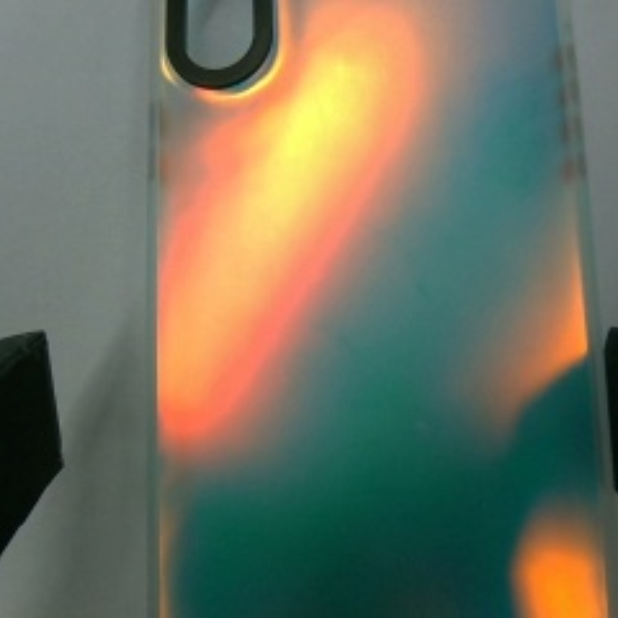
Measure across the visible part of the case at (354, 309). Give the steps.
True span ≈ 8.0 cm
Endpoints: (159, 311), (586, 307)
Span in pixels = sqrt((586 - 159)^2 + (311 - 307)^2) = 427 px
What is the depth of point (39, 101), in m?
0.120
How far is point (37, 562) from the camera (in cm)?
10.9
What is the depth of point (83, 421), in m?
0.111
